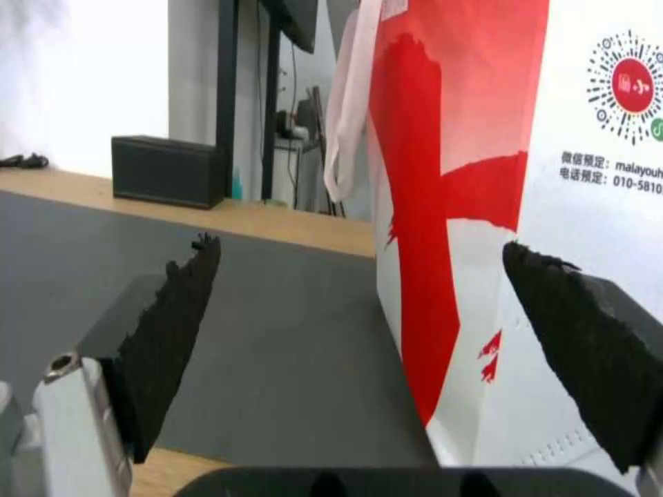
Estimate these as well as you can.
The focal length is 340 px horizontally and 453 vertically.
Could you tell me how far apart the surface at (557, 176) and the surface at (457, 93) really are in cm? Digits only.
6.2

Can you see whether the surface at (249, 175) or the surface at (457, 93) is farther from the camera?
surface at (249, 175)

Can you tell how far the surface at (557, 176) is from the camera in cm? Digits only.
17.5

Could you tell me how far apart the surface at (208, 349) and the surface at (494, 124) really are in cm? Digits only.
27.6

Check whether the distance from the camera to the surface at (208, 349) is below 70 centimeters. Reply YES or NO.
YES

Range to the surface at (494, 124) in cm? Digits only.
17.9

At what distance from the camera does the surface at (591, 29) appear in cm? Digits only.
16.8

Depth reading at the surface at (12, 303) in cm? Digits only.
33.7

